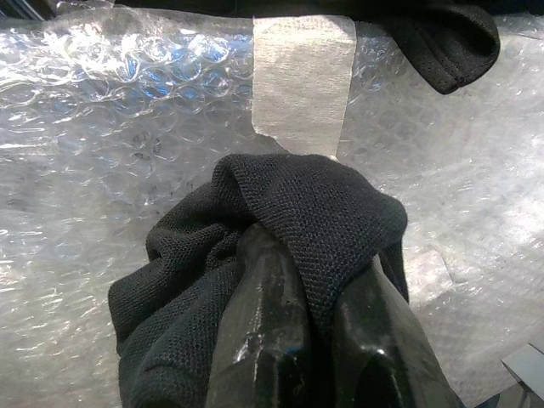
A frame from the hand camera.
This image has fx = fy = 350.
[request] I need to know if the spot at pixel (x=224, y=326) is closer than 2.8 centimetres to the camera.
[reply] Nope
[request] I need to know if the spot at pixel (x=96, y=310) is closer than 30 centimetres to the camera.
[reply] Yep
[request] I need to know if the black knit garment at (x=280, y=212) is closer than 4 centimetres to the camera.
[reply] Nope
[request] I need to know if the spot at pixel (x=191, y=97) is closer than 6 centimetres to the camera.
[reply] Nope
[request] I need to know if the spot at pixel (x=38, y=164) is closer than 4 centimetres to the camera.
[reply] Nope
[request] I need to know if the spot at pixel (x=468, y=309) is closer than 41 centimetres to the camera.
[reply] Yep
